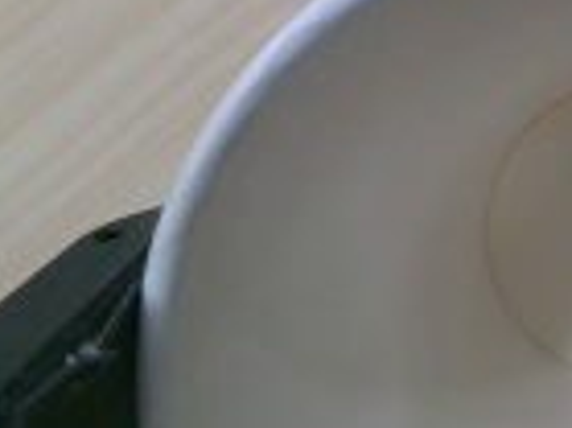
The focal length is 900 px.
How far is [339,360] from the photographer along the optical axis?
0.098 metres

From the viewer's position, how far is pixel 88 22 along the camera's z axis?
285 millimetres

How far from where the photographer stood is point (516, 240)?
13.2 cm

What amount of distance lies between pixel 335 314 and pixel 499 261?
0.044 meters

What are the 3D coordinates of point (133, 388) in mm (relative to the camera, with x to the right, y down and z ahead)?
(-12, 14, 80)

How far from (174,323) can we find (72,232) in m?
0.196

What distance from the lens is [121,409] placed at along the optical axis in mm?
78

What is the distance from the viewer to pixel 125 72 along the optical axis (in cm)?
27.8

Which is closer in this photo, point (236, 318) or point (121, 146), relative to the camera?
point (236, 318)

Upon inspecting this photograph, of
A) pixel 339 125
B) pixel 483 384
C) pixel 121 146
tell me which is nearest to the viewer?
pixel 339 125

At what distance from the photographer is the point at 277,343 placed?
91mm

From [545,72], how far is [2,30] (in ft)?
0.740

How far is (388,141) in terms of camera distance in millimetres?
92

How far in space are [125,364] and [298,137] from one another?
24 mm

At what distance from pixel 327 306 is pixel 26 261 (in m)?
0.190

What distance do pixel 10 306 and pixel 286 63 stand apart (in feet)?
0.098

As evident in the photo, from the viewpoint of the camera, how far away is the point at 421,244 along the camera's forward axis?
0.111m

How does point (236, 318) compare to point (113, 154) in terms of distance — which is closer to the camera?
point (236, 318)

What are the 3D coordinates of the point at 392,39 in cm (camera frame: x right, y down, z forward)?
(0.9, -1.5, 7.8)

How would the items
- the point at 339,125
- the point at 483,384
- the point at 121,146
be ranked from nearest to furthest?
1. the point at 339,125
2. the point at 483,384
3. the point at 121,146

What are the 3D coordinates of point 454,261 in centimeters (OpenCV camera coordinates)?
(2.3, 0.7, 12.2)

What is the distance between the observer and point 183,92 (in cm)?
27.1
